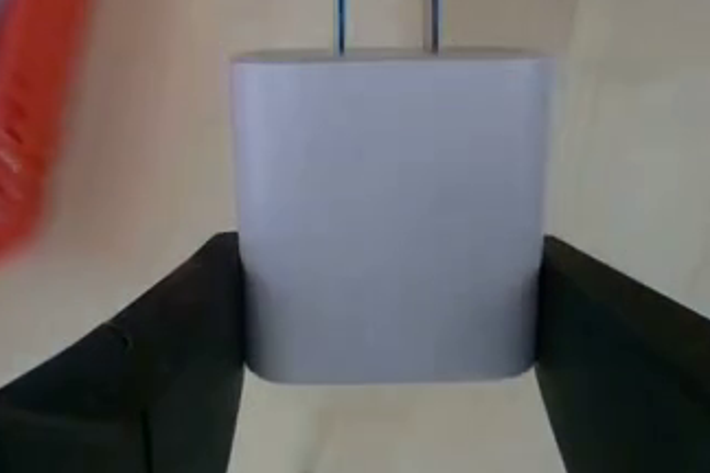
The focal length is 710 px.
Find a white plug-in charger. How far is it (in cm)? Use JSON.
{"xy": [388, 136], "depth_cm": 8.8}
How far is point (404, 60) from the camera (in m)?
0.09
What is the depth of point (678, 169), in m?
0.20
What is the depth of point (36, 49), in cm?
18.4
